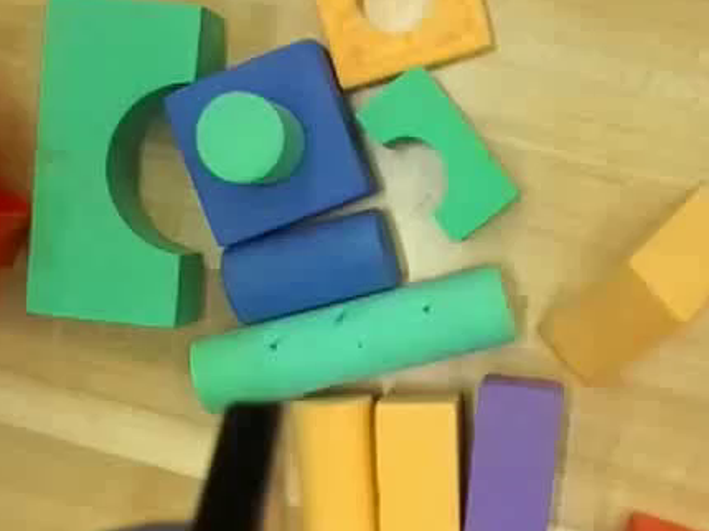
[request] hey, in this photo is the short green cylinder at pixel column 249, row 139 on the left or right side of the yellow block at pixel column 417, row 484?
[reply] left
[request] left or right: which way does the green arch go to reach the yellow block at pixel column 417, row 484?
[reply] right
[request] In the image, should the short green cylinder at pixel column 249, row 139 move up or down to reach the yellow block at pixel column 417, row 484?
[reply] down
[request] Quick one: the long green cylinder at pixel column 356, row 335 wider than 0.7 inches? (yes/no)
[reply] yes
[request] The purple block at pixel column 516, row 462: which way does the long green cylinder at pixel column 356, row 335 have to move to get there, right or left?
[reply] right
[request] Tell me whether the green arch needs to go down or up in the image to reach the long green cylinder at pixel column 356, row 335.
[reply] down
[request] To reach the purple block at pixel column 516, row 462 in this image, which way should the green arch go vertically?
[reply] down
